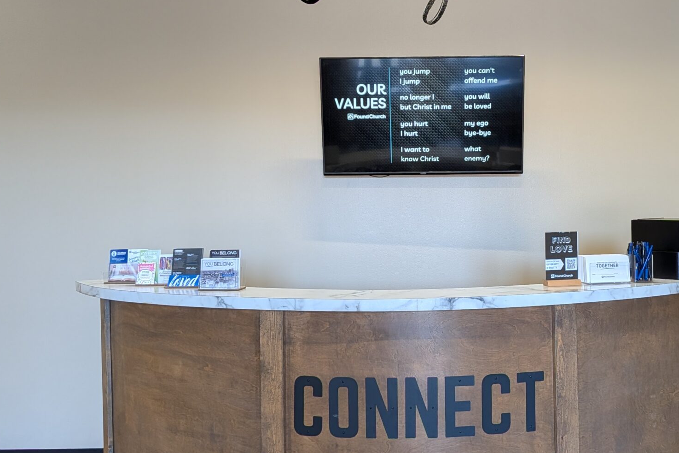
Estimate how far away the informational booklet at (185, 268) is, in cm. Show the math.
Edge pixels: (185, 248), (185, 288)
Physical span ≈ 15.1 cm
Span in the image = 288 − 248 = 40 px
Focal length ≈ 820 px
Depth = focal length × physical span ÷ span in the image = 820 × 15.1 ÷ 40 = 309.6 cm
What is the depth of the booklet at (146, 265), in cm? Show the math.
Edge pixels: (148, 248), (147, 285)
Physical span ≈ 14.4 cm
Span in the image = √((148 − 147)² + (285 − 248)²) = 37 px
Depth = focal length × physical span ÷ span in the image = 820 × 14.4 ÷ 37 = 319.1 cm
